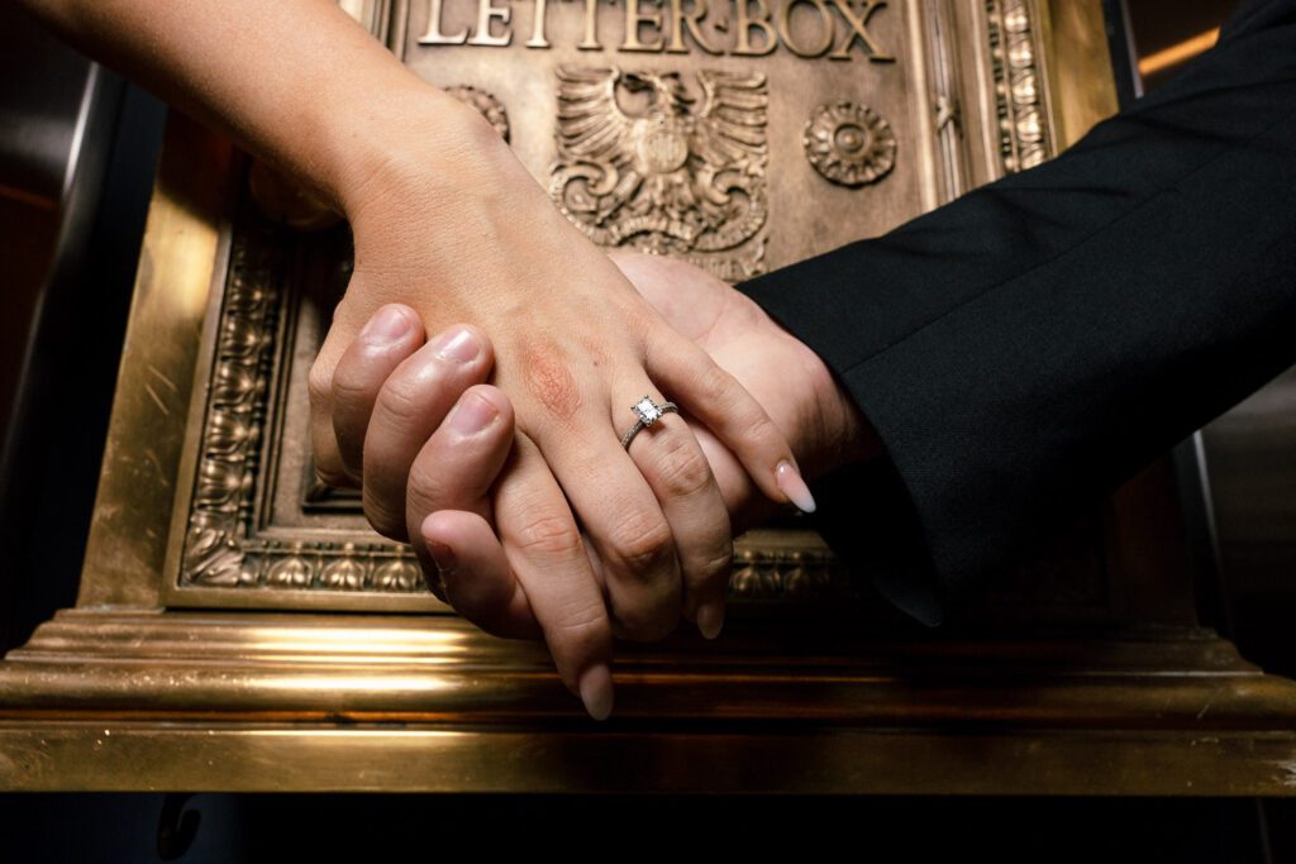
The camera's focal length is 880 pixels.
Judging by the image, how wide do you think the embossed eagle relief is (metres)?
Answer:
Roughly 0.105 metres.
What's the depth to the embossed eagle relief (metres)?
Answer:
Roughly 0.397 metres.
